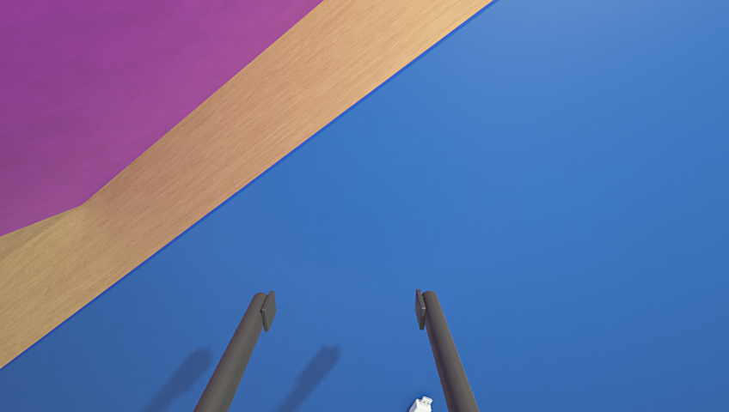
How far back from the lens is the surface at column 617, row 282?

Close to 221 mm.

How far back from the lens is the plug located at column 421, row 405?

Close to 253 mm.

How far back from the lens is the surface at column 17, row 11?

Close to 341 mm.

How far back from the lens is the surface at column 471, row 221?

Close to 206 mm.

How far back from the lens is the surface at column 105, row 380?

Close to 252 mm.

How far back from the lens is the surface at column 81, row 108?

Close to 588 mm.

